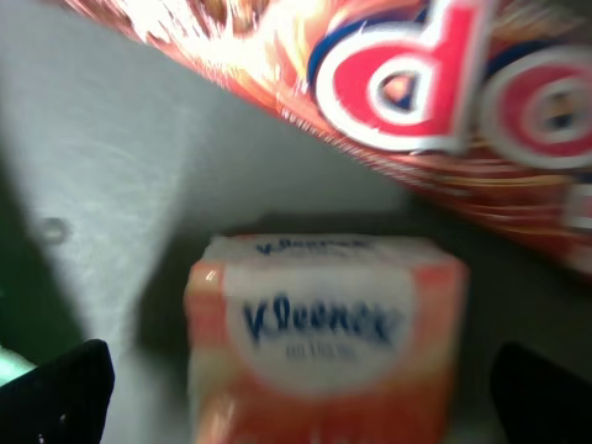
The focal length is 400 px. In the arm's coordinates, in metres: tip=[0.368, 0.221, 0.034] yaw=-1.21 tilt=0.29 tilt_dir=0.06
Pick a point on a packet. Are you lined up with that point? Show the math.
Packet: at (324, 312)
Spot straight below the gripper: (295, 364)
Offset right in the image ≈ 0.003 m
Offset up in the image ≈ 0.020 m
Image right, in the arm's axes = (cos(yaw), sin(yaw)) = (cos(-1.21), sin(-1.21)) = (0.353, -0.936)
Image up, in the arm's axes = (-sin(yaw), cos(yaw)) = (0.936, 0.353)
Move = offset right × image right + offset up × image up = 0.003 × (0.353, -0.936) + 0.020 × (0.936, 0.353) = (0.020, 0.004) m
Goal = tip + move = (0.368, 0.221) + (0.020, 0.004) = (0.388, 0.225) m
Length of the move = √(0.020² + 0.004²) = 0.02040 m
Lined up (within 0.02 m)? 0.02040 ≥ 0.02, so no
